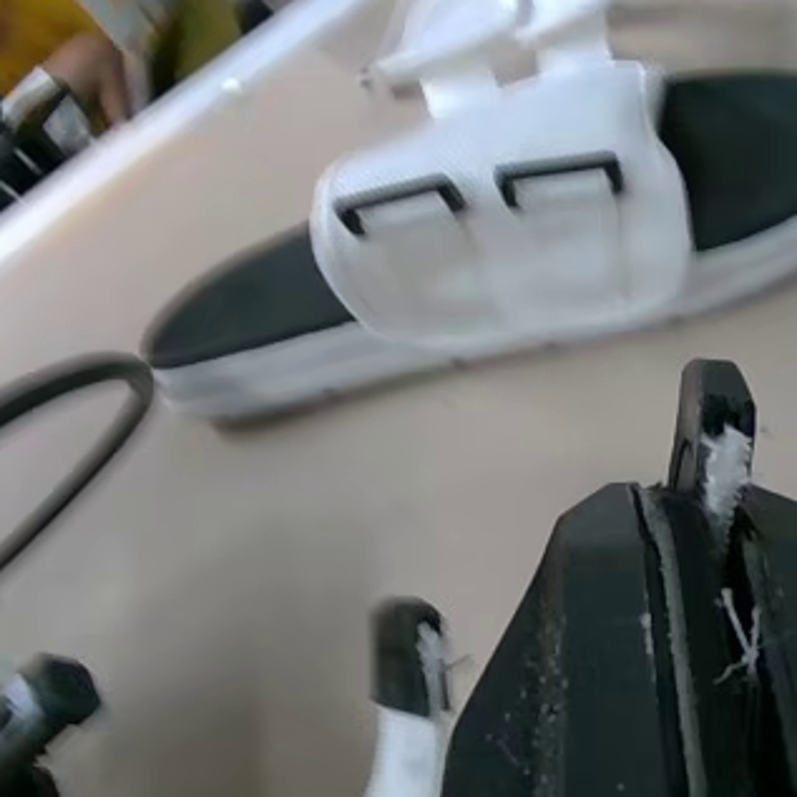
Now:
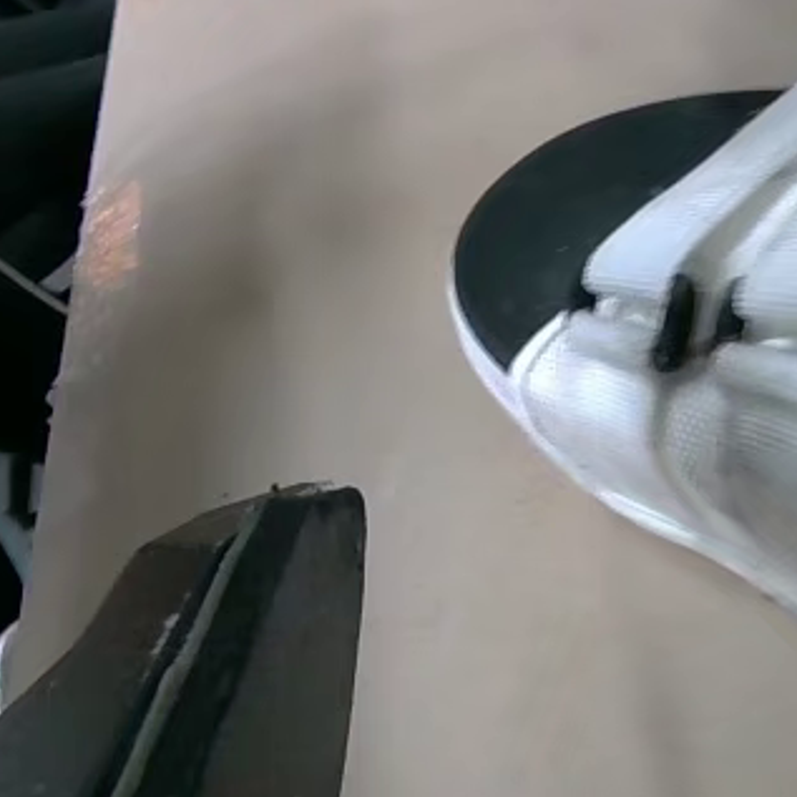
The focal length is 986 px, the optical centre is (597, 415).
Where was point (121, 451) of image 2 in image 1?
out of view
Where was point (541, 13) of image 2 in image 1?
[156, 652]
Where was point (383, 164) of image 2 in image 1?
out of view
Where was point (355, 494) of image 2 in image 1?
on the gripper
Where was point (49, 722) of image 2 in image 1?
on the gripper
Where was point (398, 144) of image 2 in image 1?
out of view
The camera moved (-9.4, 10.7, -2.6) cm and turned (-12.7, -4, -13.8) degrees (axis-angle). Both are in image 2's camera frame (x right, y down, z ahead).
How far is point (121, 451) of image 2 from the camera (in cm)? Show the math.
In image 1: out of view, so can't triangulate
Depth ≈ 26.2 cm
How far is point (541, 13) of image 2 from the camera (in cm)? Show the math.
In image 1: (156, 652)
Lens distortion: small
With the camera's turn undone = (156, 652) rotated by (12.7, 4, 13.8) degrees = (226, 329)
Shift in y = 329 - 13 = 316 px
Pixels from centre = 329 - 415 = -86 px
Depth = (focal length × move down - pixels from centre × move ahead) / shift = (986 × 10.7 - (-86) × (-2.6)) / 316 = (10550.2 - 223.6) / 316 = 10326.6 / 316 = 32.7 cm
